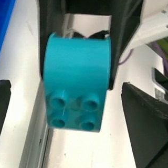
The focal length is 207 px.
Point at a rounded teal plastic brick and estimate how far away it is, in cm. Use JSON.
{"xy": [77, 82], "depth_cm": 10.3}
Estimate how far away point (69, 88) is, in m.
0.105
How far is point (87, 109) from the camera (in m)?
0.108
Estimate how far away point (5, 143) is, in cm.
43.2
